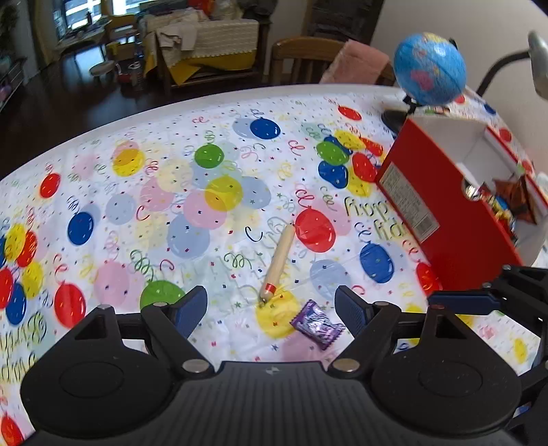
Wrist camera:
In terms of distance to the camera, which is greater: the wooden stick at (278, 264) or the desk at (212, 100)?
desk
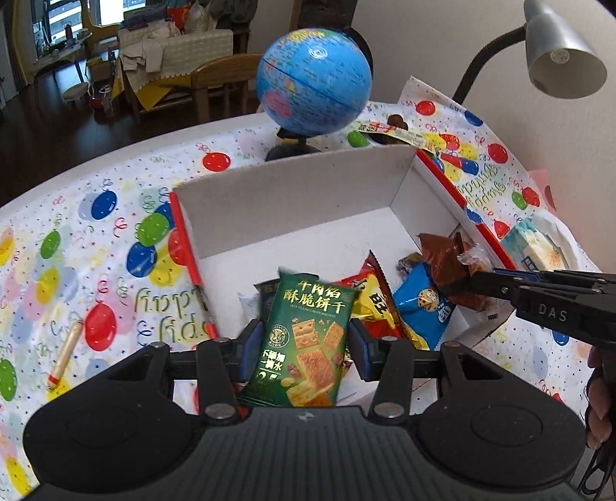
In terms of distance to the camera, which is greater: the upright green cracker pack at (312, 332) or the white cardboard box at (293, 200)?
white cardboard box
